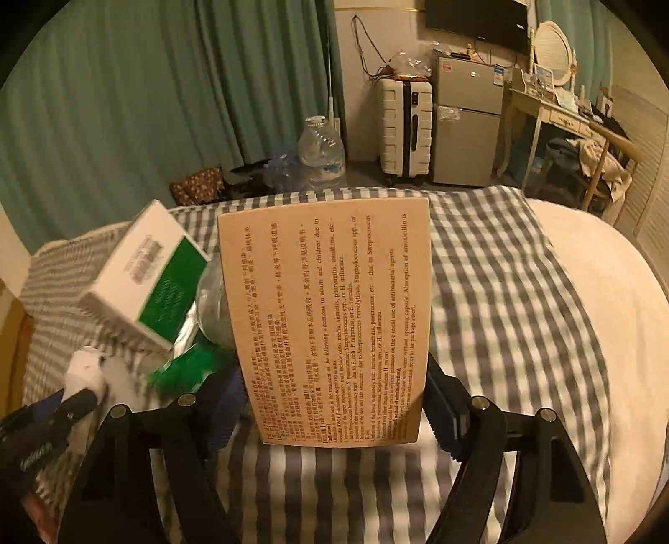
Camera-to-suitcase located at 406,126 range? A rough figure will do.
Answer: 1141 mm.
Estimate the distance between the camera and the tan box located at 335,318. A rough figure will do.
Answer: 84 mm.
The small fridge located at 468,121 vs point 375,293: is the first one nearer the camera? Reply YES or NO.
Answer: NO.
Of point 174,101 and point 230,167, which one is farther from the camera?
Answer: Point 230,167.
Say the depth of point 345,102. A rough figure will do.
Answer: 1400 mm.
